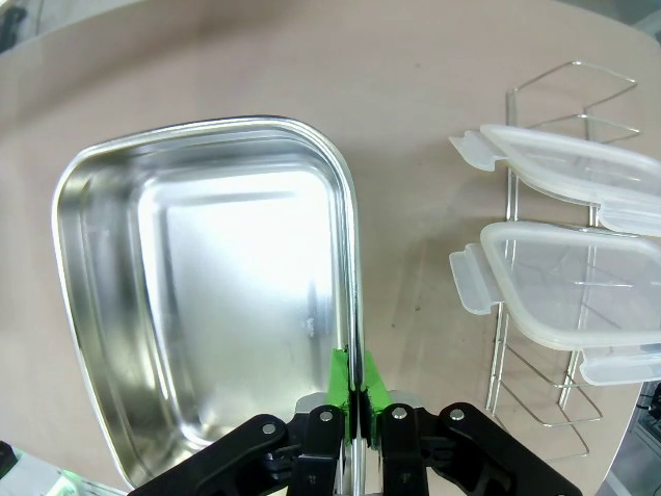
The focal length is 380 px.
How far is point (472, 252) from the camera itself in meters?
0.239

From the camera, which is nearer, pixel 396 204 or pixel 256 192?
pixel 256 192

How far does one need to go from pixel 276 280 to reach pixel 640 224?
0.806ft

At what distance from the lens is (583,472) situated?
0.332 meters

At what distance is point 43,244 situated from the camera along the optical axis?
0.338 metres

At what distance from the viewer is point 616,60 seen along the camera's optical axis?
269mm

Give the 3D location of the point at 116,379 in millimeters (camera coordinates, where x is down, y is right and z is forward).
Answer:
(105, -172, 258)

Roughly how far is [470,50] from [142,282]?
0.340 metres

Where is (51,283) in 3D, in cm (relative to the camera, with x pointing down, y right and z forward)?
(3.8, -31.6, 34.4)

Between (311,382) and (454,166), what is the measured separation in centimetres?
21.6

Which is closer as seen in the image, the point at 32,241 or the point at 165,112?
the point at 165,112

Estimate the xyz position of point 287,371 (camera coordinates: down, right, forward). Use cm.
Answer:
(10.3, -3.6, 30.2)

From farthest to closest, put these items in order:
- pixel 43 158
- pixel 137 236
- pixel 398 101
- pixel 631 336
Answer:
pixel 43 158, pixel 398 101, pixel 137 236, pixel 631 336

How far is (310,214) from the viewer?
0.282 meters

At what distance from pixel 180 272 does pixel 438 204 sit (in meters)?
0.219

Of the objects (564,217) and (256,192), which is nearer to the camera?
(256,192)

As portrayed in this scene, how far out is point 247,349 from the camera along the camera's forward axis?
0.985 feet

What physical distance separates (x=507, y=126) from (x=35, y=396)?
2.095ft

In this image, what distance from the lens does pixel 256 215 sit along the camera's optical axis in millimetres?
279

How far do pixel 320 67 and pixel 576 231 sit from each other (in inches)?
10.72

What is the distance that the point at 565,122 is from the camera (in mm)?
284

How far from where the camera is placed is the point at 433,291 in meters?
0.315

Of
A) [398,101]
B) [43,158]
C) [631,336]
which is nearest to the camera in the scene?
[631,336]
